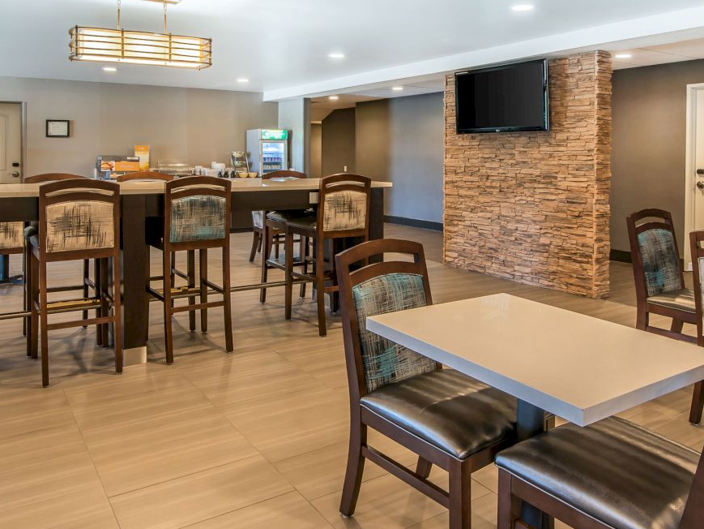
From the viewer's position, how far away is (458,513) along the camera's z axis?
67.1 inches

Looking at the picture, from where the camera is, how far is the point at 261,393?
3.27m

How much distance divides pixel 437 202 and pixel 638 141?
3553 millimetres

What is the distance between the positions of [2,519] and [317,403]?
4.81 feet

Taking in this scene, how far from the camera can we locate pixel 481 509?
2.27m

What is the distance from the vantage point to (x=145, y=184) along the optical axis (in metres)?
3.99

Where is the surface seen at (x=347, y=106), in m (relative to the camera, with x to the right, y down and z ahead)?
(-0.08, -3.24, 12.20)

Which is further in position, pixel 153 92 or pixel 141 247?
pixel 153 92

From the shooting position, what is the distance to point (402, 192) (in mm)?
10650

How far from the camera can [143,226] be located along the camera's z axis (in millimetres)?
3676

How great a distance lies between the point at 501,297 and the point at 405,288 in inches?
14.9

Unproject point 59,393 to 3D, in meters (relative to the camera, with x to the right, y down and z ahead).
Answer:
(-1.55, 0.68, 3.23)

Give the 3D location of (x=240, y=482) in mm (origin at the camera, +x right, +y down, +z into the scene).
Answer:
(-436, 844, 2405)

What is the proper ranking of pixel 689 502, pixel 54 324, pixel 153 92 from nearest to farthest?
pixel 689 502 < pixel 54 324 < pixel 153 92

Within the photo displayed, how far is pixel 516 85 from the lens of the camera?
5.75 meters

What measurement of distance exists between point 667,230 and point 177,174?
23.6 ft

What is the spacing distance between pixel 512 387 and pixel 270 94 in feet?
31.5

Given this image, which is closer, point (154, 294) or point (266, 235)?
point (154, 294)

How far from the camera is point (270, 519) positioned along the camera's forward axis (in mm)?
2170

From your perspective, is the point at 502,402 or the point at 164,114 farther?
the point at 164,114

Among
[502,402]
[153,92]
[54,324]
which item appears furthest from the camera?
[153,92]

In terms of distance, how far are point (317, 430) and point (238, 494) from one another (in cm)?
61

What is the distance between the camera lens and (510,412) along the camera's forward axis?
1.87m
